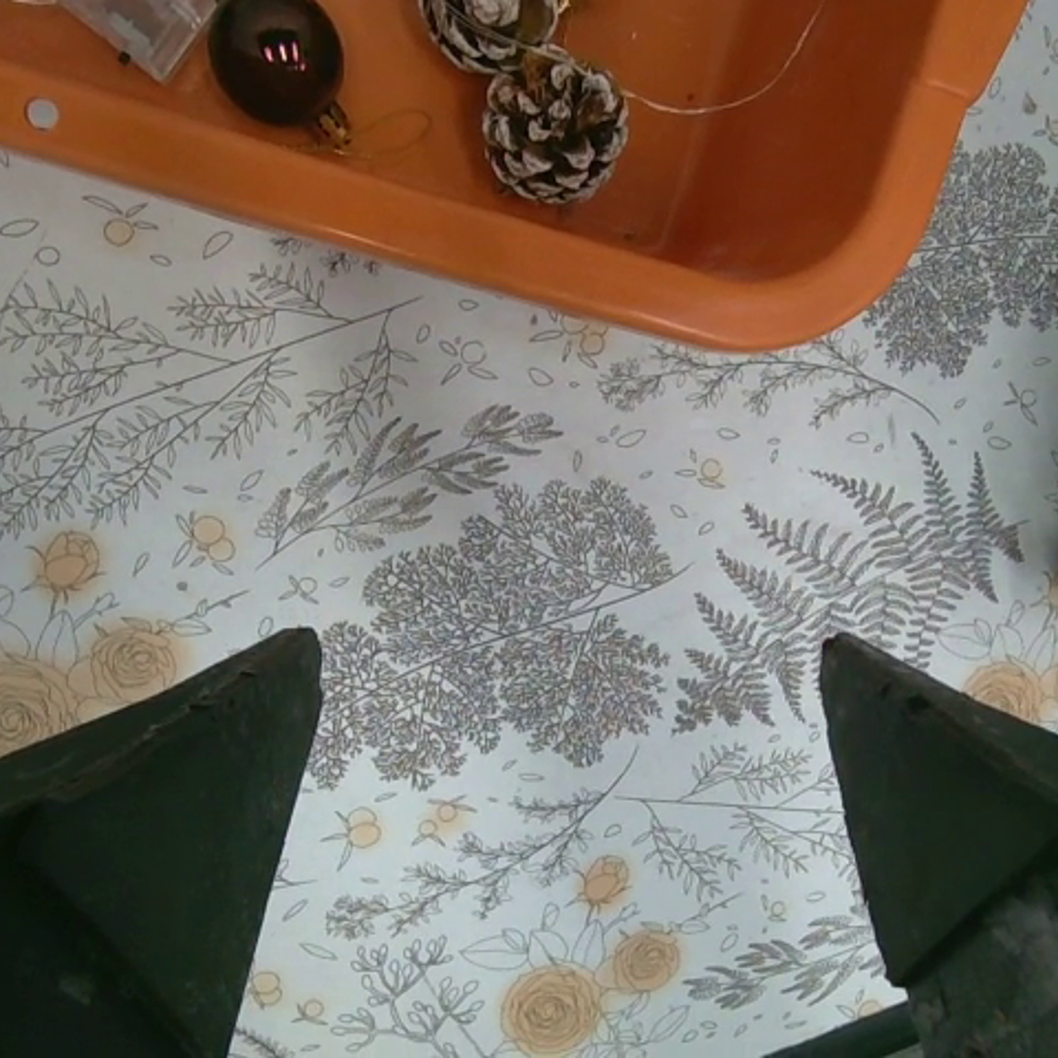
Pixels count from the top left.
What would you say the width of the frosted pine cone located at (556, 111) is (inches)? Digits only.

1.6

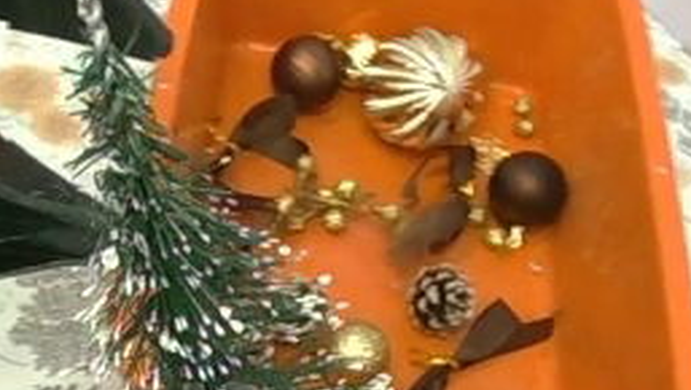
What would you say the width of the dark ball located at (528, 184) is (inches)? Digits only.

1.8

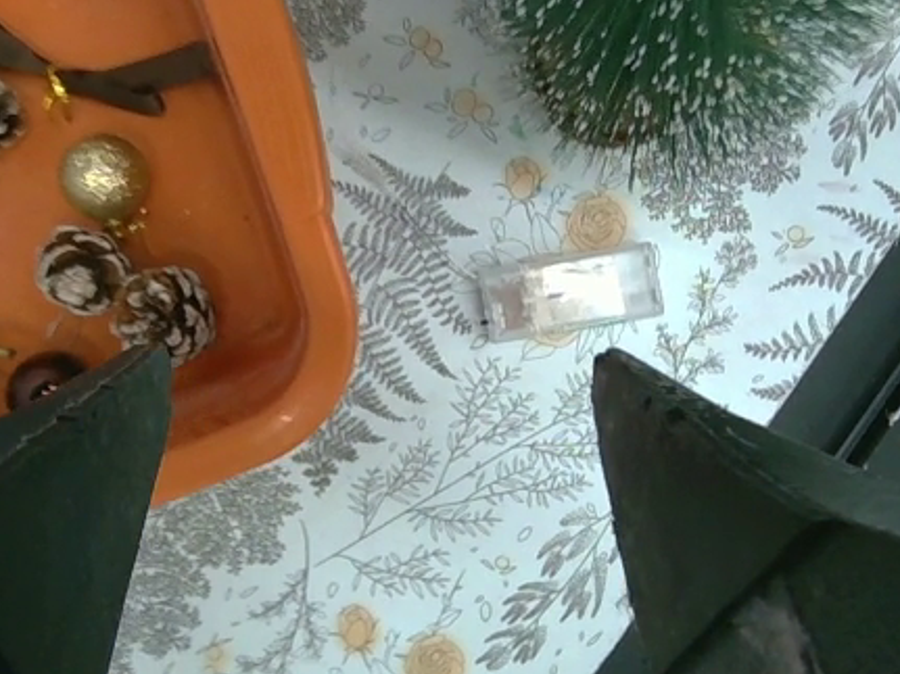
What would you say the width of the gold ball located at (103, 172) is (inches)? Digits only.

1.4

